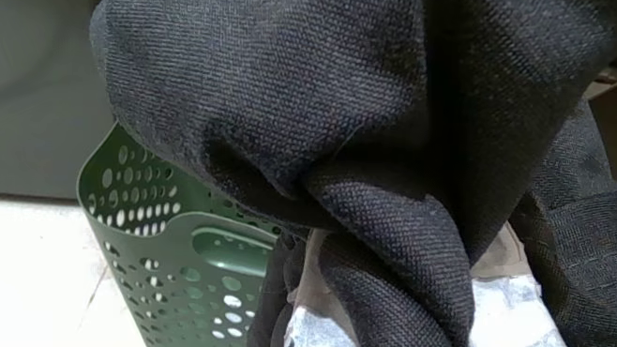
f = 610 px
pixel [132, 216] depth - 69.9cm.
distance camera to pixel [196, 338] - 65.2cm.
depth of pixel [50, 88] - 81.9cm.
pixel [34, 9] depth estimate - 74.7cm.
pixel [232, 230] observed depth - 50.9cm.
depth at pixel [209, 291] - 57.3cm.
